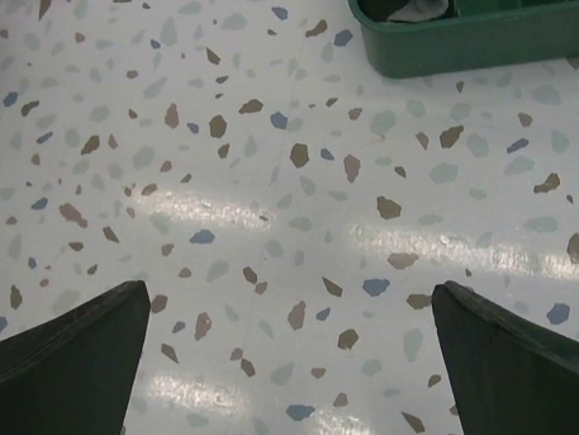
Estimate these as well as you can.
- What is the depth value of pixel x=441, y=308 (centimeters)? Just the number.
= 14.3
- What is the depth value of pixel x=99, y=376 (centimeters)? Just the number.
= 11.2
- What is the depth value of pixel x=223, y=242 (centimeters)? Just the number.
= 38.0
- What is the depth value of pixel x=551, y=311 (centimeters)? Just the number.
= 32.7
- What is the depth value of pixel x=246, y=374 (centimeters)? Just the number.
= 35.8
- What is the depth value of pixel x=233, y=261 (centimeters)? Just the number.
= 37.6
- what is distance between pixel x=99, y=376 and pixel x=551, y=311
[centimeters] Just the number.
= 30.7
